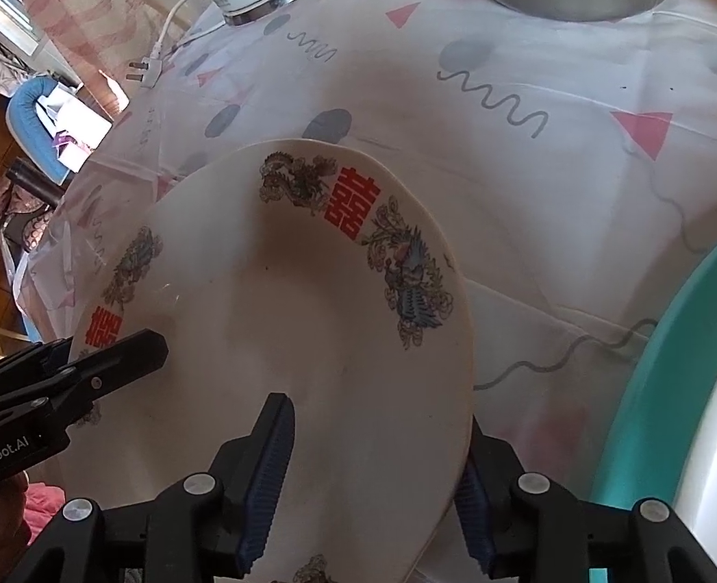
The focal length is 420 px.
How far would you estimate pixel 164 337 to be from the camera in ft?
0.591

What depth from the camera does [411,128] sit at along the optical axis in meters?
0.181

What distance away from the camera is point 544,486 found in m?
0.073

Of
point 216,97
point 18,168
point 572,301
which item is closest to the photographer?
point 572,301

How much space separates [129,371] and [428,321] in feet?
0.441

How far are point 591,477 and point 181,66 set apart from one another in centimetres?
48.1

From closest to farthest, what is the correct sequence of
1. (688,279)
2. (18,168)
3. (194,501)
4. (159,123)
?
(194,501) < (688,279) < (159,123) < (18,168)

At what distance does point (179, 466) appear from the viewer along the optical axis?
157 mm

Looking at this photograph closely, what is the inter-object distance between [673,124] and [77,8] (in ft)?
2.195

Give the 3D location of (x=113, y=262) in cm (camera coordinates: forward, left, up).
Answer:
(19.5, 12.9, 1.5)

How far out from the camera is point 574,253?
4.94 inches

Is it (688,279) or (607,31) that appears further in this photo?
(607,31)

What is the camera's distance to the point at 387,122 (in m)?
0.189

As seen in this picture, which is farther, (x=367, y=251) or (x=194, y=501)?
(x=367, y=251)

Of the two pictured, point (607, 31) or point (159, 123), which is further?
point (159, 123)

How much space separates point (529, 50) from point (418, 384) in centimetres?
16.9

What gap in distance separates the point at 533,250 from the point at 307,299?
84 mm

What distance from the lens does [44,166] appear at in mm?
1173

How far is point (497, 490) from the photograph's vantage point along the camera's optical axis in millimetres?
75

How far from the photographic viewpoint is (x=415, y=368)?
0.108 m

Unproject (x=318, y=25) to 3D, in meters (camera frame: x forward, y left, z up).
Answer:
(0.270, 0.031, 0.200)

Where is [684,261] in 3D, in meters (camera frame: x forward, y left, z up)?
(0.106, -0.105, 0.010)

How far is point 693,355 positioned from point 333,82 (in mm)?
223
